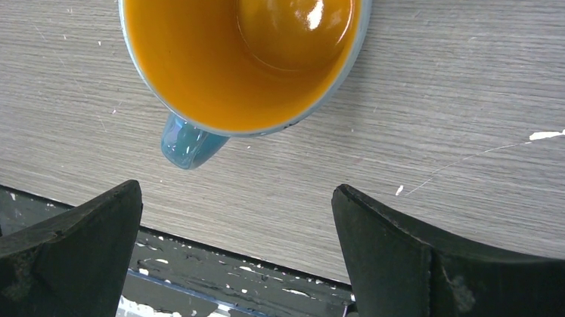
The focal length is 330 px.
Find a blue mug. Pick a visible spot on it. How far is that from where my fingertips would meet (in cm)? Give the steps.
Where the fingertips would meet: pixel (236, 190), depth ≈ 14.9 cm
Blue mug: pixel (228, 32), depth ≈ 19.1 cm
Forward = object depth − fingertip depth = 19.1 − 14.9 = 4.2 cm
Right of the fingertips ≈ -0.6 cm
Down from the fingertips ≈ -8.7 cm
Distance = √(forward² + right² + down²) = √(4.2² + (-0.6)² + (-8.7)²) = 9.7 cm
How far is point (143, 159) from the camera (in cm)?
29.1
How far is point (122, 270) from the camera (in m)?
0.127
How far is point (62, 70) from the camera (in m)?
0.283
